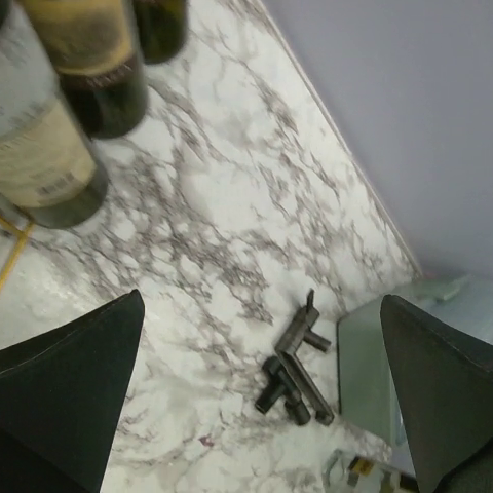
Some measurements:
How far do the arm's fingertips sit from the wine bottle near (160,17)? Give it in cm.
The wine bottle near (160,17) is 27.9 centimeters away.
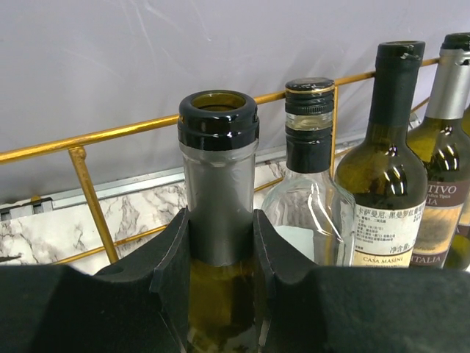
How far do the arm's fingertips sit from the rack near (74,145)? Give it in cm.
The rack near (74,145) is 7.7 centimeters away.
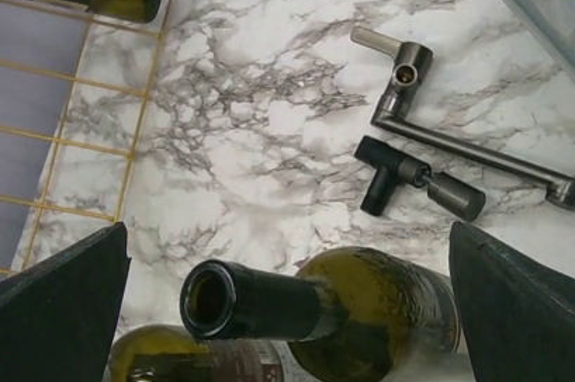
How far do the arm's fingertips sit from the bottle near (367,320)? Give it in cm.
The bottle near (367,320) is 12.5 centimeters away.
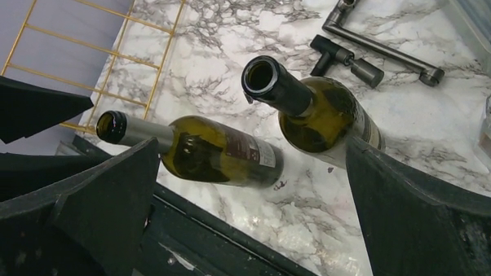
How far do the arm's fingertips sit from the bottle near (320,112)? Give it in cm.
The bottle near (320,112) is 12.8 centimeters away.
